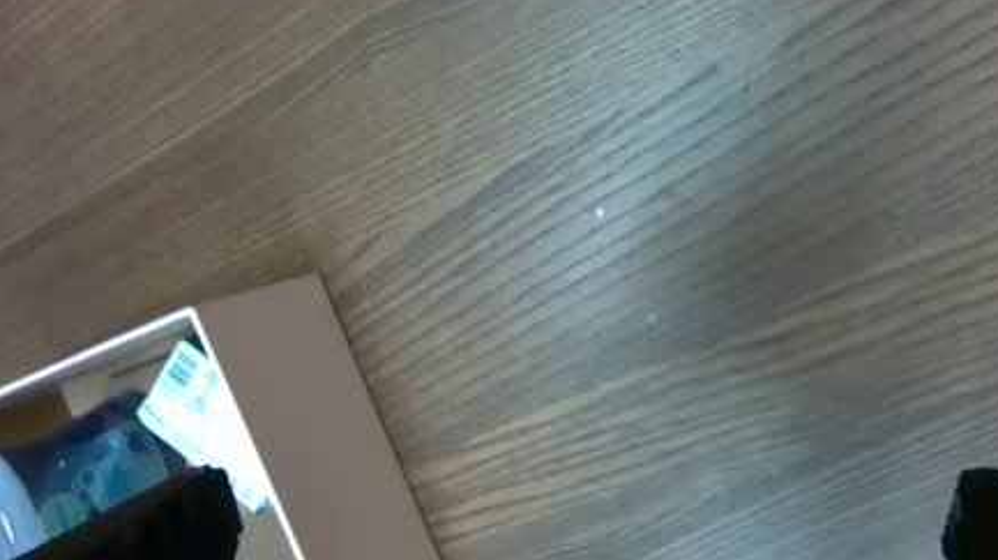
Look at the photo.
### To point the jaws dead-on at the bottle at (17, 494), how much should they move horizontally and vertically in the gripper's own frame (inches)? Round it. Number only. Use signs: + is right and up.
(-10, -7)

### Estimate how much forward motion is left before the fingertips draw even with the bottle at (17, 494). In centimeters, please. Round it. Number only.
18

